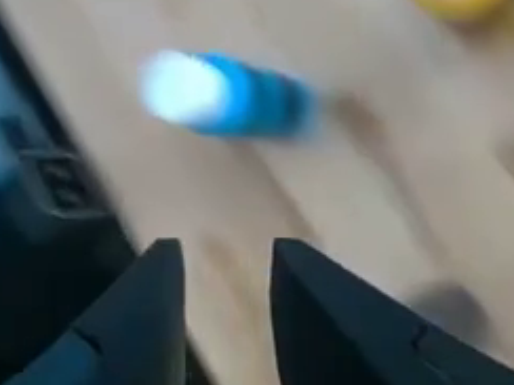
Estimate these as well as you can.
Would a 2 inches slot accommodate the tiny blue white-capped bottle near (215, 95) widthwise? Answer yes or no.
yes
The tiny blue white-capped bottle near (215, 95) is how far from the camera? A rough figure will do.
approximately 11 inches
